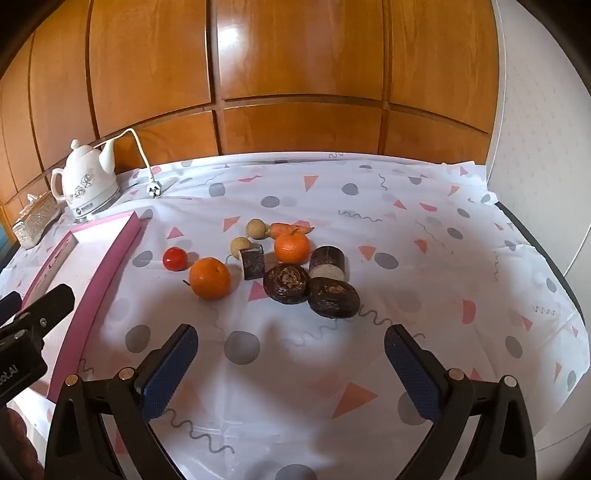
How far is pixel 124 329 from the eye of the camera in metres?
0.171

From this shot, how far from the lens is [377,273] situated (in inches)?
9.16

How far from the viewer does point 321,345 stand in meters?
0.172

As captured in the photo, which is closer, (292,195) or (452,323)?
(452,323)

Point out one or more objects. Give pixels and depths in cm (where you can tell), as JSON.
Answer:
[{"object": "large orange", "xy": [209, 278], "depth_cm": 19.6}, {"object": "small red fruit", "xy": [174, 259], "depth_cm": 22.8}, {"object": "tabletop", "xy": [425, 207], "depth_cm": 34.7}, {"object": "small carrot", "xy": [288, 229]}]

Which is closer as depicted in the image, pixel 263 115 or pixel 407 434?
pixel 407 434

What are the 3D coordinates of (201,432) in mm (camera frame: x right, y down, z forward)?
(-61, 121, 114)

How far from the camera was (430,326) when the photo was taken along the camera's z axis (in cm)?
17.6

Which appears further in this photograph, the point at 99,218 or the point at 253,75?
the point at 253,75

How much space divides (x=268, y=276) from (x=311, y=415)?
126 mm

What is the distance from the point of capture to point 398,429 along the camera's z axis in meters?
0.111

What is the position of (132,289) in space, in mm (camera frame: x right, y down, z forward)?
(-178, 36, 211)

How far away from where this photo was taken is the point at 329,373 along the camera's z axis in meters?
0.152

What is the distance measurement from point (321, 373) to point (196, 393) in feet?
0.310

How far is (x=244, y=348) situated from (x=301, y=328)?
50mm

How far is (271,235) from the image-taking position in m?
0.278

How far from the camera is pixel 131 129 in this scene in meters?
0.367

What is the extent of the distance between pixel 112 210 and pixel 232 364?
0.399 meters
